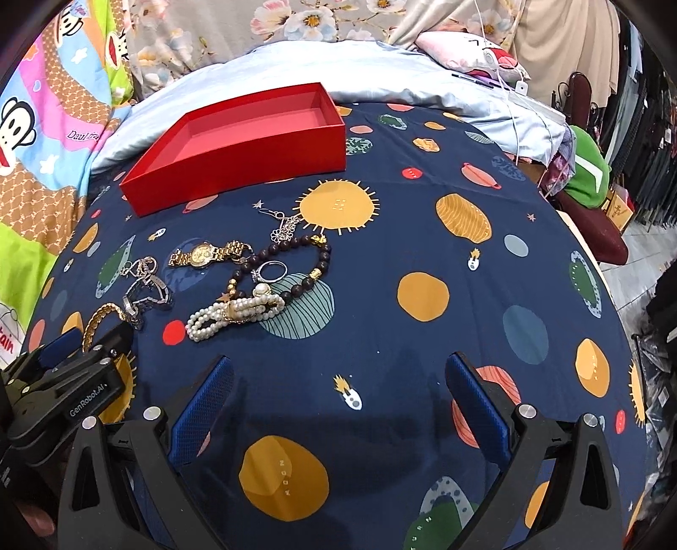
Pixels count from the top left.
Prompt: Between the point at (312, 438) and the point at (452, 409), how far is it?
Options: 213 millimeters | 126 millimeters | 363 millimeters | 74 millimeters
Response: 74 millimeters

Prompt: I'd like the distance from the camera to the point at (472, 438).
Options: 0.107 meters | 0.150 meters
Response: 0.107 meters

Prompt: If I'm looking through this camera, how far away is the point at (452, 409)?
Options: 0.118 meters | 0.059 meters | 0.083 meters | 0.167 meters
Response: 0.118 meters

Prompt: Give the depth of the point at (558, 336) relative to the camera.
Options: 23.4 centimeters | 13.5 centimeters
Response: 13.5 centimeters

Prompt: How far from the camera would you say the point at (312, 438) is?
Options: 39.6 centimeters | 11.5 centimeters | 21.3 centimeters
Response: 11.5 centimeters

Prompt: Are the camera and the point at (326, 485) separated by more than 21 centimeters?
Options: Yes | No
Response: No

